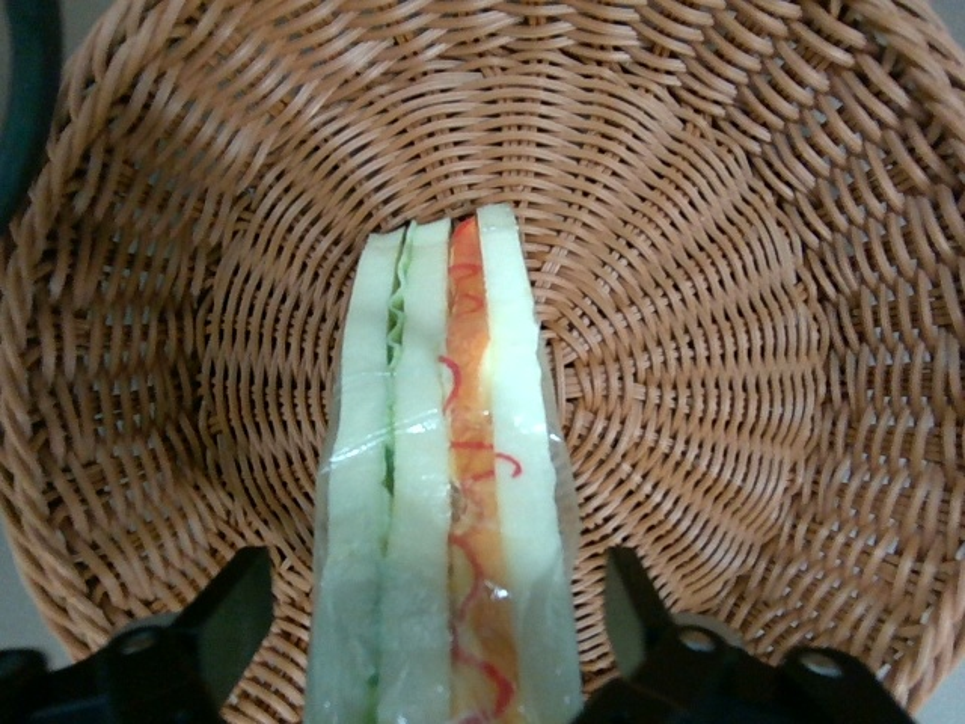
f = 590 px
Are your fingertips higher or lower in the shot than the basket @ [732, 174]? lower
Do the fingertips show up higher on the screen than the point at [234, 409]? no
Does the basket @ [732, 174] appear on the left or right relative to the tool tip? right
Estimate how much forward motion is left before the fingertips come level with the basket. 4.8 centimeters
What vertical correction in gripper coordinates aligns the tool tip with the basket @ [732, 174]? up: 11.1 centimeters
